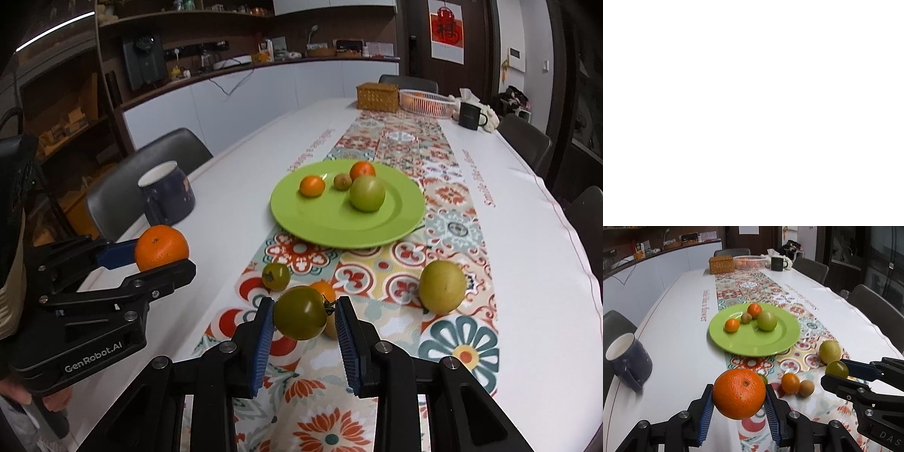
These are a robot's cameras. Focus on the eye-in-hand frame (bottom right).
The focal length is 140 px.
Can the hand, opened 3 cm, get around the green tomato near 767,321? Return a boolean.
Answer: false
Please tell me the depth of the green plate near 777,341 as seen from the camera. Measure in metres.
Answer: 0.295
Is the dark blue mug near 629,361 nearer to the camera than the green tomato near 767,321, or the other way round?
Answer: dark blue mug
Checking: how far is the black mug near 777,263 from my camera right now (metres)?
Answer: 0.792
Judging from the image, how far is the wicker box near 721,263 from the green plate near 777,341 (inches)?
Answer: 28.8
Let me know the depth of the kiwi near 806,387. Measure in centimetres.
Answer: 20.3
